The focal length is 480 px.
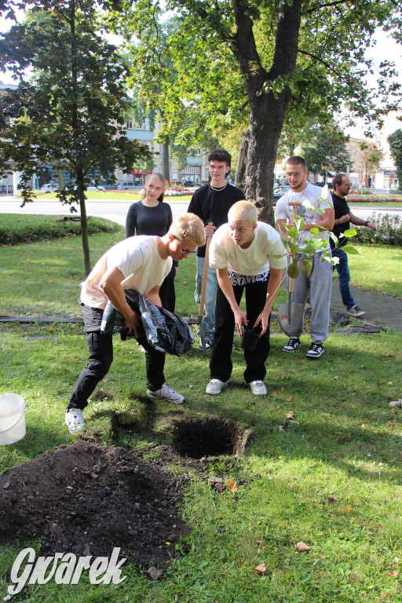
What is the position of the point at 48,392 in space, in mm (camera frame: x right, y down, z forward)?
(-1372, 815, 4332)

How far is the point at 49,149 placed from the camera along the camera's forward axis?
697cm

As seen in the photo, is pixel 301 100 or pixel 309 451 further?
pixel 301 100

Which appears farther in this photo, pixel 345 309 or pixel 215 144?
pixel 215 144

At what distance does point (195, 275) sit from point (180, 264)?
5.84 ft

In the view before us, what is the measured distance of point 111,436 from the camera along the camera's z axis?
360 cm

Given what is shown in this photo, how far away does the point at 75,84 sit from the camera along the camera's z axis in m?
6.75

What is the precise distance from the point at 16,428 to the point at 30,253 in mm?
9832

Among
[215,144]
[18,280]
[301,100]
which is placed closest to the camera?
[18,280]

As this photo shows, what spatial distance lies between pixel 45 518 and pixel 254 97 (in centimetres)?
927

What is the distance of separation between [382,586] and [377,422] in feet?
6.04

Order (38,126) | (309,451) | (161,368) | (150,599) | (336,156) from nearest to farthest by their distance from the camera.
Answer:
1. (150,599)
2. (309,451)
3. (161,368)
4. (38,126)
5. (336,156)

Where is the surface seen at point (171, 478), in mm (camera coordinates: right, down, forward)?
(-192, 1152, 3139)

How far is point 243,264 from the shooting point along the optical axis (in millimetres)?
4234

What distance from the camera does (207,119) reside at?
45.5 feet

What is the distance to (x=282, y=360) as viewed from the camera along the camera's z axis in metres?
5.43

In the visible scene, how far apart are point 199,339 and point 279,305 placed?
109 centimetres

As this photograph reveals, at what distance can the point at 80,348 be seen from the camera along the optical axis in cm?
553

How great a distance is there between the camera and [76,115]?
7051 mm

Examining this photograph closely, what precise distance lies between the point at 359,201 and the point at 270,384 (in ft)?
122

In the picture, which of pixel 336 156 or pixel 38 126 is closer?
pixel 38 126

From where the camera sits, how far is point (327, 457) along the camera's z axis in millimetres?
3520

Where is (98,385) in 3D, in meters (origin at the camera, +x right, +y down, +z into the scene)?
(-0.97, 0.80, 4.55)
